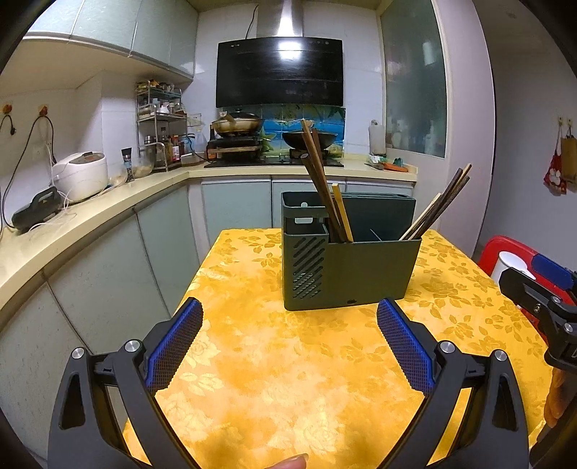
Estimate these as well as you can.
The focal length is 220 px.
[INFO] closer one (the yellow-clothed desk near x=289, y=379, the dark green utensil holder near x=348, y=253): yellow-clothed desk
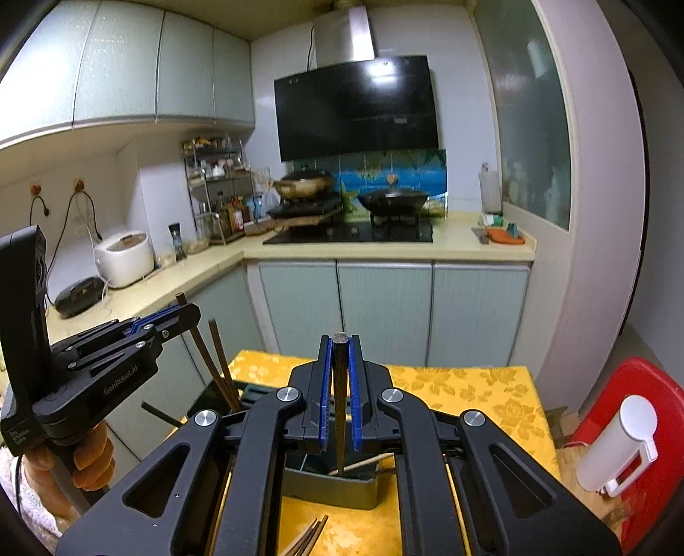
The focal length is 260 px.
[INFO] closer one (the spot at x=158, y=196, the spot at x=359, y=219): spot at x=158, y=196
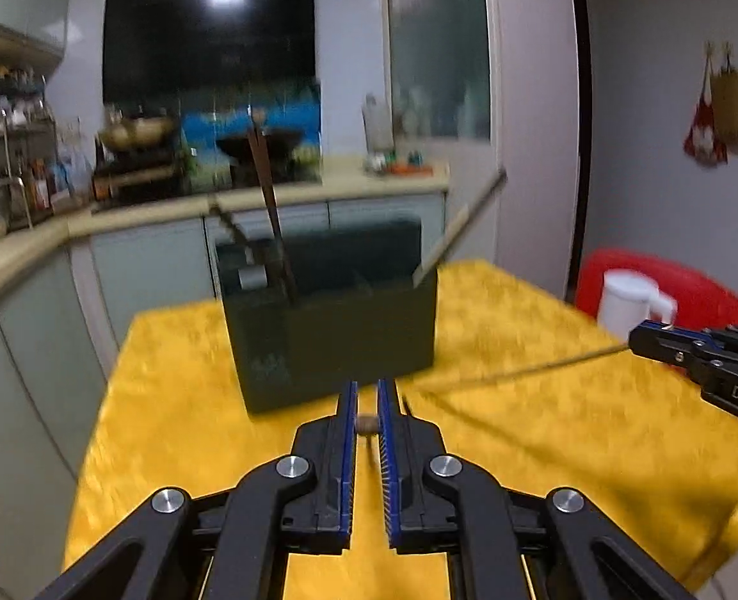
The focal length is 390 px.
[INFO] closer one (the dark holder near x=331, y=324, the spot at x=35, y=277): dark holder near x=331, y=324
